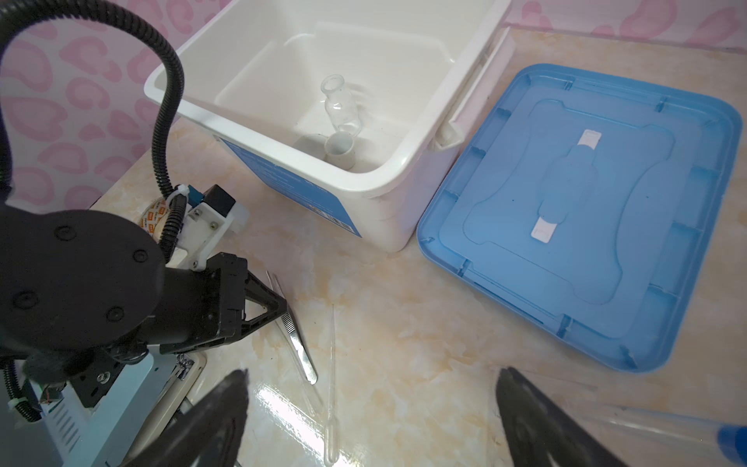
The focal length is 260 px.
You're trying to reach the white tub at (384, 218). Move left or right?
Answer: right
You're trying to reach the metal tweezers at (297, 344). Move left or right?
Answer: left
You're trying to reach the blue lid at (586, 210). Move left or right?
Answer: right
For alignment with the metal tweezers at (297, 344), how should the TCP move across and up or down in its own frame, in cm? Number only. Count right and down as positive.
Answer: -8.4, 15.8
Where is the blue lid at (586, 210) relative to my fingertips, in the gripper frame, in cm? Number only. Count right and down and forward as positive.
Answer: 24.5, 2.2, 20.9
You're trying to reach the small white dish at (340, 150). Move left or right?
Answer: left
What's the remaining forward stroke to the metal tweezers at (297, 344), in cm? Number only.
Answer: 15.8
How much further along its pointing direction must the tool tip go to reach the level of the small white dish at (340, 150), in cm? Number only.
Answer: 33.6
